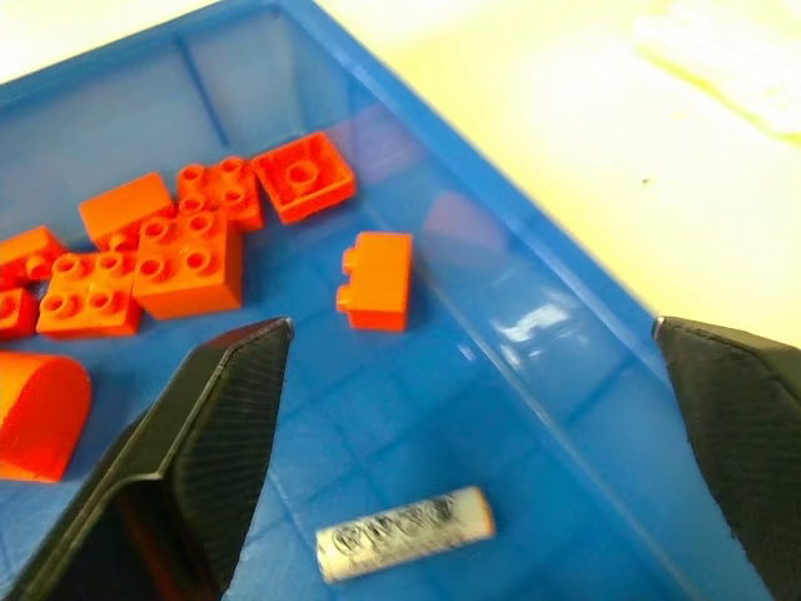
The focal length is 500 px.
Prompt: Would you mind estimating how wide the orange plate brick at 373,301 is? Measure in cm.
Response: 2.0

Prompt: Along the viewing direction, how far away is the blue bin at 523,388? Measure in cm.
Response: 15.7

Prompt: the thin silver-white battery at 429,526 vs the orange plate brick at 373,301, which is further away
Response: orange plate brick

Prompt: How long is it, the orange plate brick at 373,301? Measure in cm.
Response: 3.4

